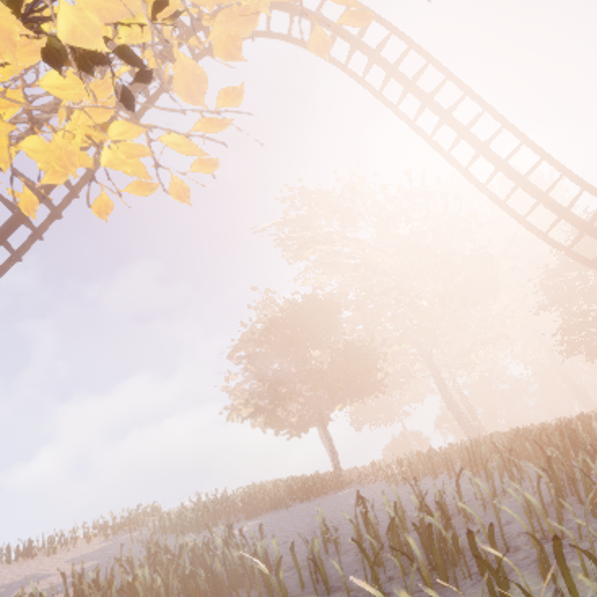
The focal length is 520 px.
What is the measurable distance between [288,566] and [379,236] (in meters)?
35.0

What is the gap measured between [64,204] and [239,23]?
14684mm

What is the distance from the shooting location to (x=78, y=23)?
3761 mm

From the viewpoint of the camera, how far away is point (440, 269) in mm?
36622

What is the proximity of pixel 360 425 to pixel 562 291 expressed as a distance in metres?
50.5

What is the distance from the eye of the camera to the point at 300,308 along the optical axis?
35.6m

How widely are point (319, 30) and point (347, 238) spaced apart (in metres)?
33.0

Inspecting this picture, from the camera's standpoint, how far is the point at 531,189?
1760 centimetres

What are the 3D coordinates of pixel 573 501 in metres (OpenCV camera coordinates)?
(5.01, 3.72, 9.28)

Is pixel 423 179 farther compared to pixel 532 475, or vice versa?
pixel 423 179

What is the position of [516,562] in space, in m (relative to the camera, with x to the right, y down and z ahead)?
(3.02, 3.66, 7.03)

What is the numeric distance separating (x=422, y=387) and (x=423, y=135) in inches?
2315

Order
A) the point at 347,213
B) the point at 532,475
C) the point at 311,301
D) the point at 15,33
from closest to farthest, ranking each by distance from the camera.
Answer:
the point at 15,33 < the point at 532,475 < the point at 311,301 < the point at 347,213

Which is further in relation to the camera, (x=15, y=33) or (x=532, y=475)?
(x=532, y=475)

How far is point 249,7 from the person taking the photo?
4083 mm

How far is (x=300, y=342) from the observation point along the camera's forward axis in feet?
101

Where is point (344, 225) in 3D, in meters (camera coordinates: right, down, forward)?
(3.36, -5.26, 38.29)

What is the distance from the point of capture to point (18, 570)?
1010 inches

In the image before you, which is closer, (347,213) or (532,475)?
(532,475)

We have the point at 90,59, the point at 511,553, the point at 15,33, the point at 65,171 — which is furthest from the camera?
the point at 511,553

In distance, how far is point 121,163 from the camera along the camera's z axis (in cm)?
586

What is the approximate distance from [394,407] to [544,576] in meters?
70.0

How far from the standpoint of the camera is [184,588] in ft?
29.9
